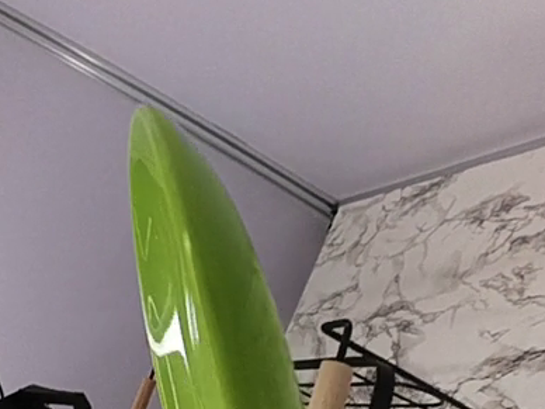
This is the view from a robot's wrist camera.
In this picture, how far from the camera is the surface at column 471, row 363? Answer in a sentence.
The estimated depth of the surface at column 471, row 363 from the camera is 16.0 inches.
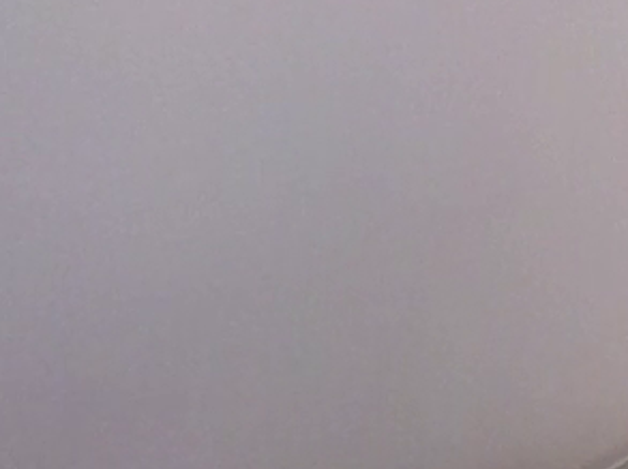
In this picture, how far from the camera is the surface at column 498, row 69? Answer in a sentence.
The estimated depth of the surface at column 498, row 69 from the camera is 23.7 inches.
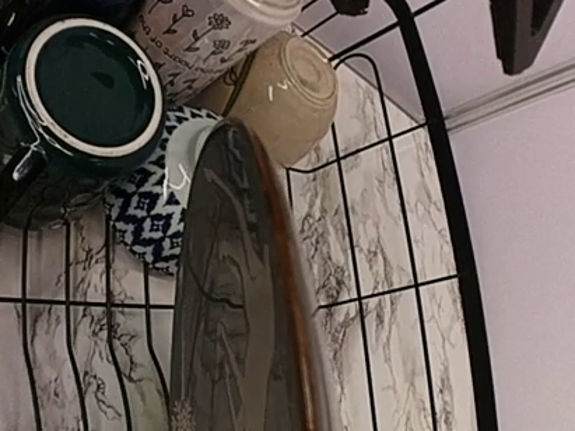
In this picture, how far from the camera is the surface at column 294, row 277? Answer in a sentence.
The estimated depth of the surface at column 294, row 277 from the camera is 3.6 inches.
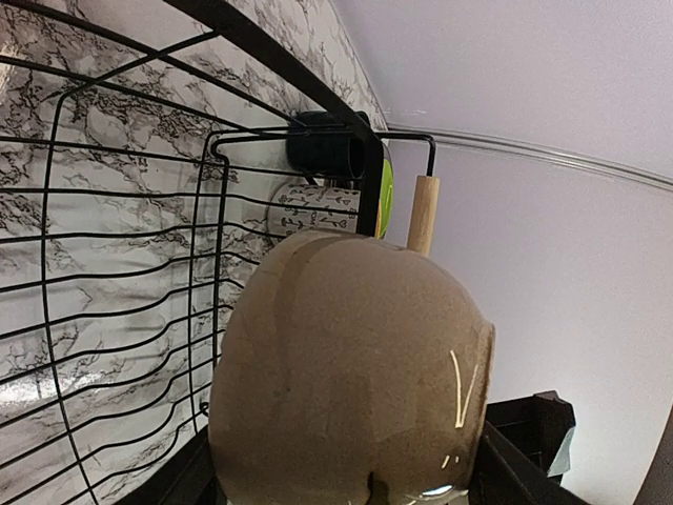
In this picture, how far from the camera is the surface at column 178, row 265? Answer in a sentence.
The estimated depth of the surface at column 178, row 265 from the camera is 11.4 inches.
